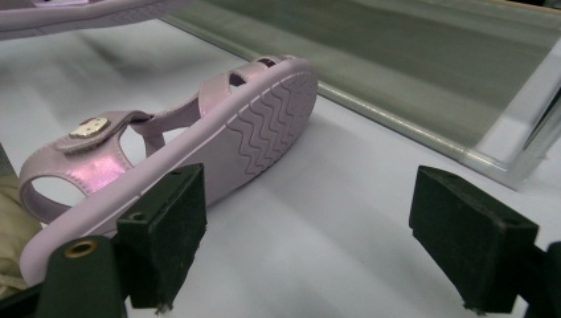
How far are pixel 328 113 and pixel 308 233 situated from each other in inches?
4.22

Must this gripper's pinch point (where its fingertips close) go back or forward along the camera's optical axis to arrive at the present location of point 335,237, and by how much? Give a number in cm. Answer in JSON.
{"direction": "forward", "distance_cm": 4.4}

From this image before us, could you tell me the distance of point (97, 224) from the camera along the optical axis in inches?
4.47

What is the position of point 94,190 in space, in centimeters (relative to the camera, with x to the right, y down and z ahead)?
(-7.8, 1.3, 12.0)

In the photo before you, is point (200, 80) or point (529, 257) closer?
point (529, 257)

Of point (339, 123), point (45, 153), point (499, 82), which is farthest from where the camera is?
point (499, 82)

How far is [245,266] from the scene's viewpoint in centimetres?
14.9

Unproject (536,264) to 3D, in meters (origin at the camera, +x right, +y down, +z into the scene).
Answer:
(0.058, 0.024, 0.064)

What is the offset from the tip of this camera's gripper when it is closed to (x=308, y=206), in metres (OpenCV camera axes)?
(0.008, 0.021, 0.059)

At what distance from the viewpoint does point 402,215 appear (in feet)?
0.533

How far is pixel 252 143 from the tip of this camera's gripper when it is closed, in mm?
52

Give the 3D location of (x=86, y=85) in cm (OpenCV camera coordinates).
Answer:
(-19.4, -7.3, 28.6)

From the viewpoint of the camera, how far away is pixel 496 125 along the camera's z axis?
0.205 m

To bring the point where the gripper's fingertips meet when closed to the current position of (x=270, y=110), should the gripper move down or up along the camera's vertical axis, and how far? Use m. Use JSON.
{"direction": "up", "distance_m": 0.032}

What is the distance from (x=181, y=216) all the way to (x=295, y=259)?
0.087 metres

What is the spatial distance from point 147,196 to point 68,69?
32.6 centimetres

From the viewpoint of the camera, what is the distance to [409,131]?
20.2 cm

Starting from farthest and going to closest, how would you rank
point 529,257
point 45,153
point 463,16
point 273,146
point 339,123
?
point 463,16 → point 339,123 → point 273,146 → point 45,153 → point 529,257

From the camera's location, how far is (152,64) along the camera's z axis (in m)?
0.306

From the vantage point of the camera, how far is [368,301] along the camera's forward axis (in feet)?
0.437

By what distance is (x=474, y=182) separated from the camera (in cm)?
17.5

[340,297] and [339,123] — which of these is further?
[339,123]

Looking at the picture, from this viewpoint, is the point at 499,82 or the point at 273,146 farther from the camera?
the point at 499,82

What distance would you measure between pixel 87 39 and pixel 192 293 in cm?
37.0

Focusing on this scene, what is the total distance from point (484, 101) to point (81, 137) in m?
0.270

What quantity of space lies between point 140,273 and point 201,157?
0.246 ft

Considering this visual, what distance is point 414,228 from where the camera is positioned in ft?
0.335
